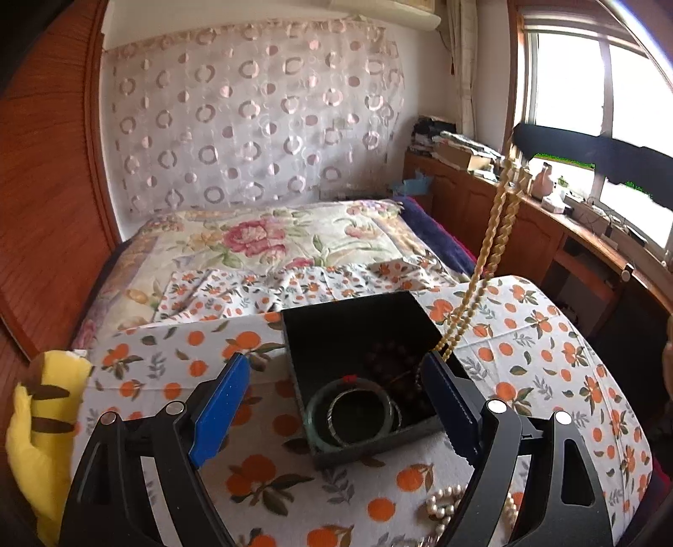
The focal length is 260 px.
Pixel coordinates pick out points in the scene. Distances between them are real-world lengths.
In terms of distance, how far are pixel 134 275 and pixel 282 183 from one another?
4.741 ft

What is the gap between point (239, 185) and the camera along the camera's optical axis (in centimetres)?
177.2

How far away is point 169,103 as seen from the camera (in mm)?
1188

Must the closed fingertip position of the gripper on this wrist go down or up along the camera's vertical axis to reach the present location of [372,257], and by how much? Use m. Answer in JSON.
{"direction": "up", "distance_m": 0.139}

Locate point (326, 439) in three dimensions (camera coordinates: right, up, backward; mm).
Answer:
(-8, -119, -176)

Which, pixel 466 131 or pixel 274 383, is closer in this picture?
pixel 274 383

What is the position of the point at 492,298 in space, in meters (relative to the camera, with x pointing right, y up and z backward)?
(0.232, -0.018, -0.334)

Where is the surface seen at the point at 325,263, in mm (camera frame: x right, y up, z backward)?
(-37, 79, -881)

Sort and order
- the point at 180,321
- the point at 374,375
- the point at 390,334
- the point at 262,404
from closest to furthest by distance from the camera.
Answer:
the point at 262,404, the point at 374,375, the point at 390,334, the point at 180,321

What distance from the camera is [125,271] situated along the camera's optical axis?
68.8 centimetres

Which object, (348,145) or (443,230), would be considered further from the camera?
(348,145)

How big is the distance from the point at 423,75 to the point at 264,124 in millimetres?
1395

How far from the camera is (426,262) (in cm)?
82.9

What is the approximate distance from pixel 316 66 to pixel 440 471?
2130 millimetres

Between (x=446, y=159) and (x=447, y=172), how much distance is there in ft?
0.388

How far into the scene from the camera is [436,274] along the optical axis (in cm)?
82.8

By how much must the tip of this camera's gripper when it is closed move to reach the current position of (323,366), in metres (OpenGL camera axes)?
(-0.012, -0.042, -0.109)

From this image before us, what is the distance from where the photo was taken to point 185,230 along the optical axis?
100.8cm

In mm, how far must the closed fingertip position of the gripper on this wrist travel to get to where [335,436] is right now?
94

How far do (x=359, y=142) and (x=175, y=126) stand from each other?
141.8 cm

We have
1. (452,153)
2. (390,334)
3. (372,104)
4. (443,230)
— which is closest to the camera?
(390,334)

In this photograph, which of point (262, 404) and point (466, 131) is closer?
point (262, 404)

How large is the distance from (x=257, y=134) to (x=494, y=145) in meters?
1.783

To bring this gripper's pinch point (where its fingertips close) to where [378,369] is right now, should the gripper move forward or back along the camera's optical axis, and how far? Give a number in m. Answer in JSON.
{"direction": "forward", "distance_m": 0.098}

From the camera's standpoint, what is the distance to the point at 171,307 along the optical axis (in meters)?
0.645

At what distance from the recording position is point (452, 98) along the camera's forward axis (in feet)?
5.280

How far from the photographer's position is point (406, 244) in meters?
1.030
